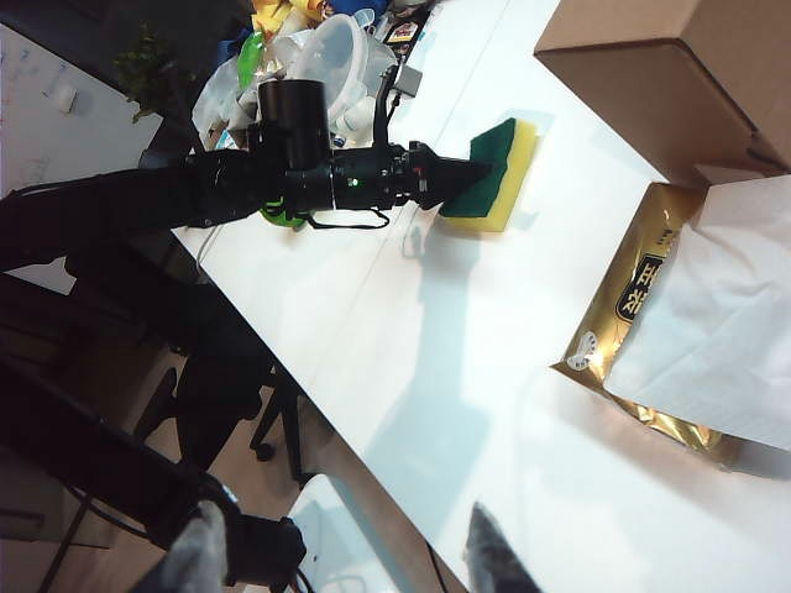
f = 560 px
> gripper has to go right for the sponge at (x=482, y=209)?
yes
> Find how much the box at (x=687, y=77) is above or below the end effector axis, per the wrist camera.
In the wrist view, the vertical jog that puts the tool tip in line with the box at (x=687, y=77) is 3.7 cm up.
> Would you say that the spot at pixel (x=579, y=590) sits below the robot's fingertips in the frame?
Yes.
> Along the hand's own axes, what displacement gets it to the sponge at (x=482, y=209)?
In the end effector's frame, the offset from the fingertips to the sponge at (x=482, y=209) is 7.4 cm right, 12.1 cm down and 42.1 cm forward.
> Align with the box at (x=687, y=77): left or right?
To center on the box at (x=687, y=77), the arm must translate right.
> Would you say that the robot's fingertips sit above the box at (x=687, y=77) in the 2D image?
No.
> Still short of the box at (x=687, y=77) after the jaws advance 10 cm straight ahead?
yes
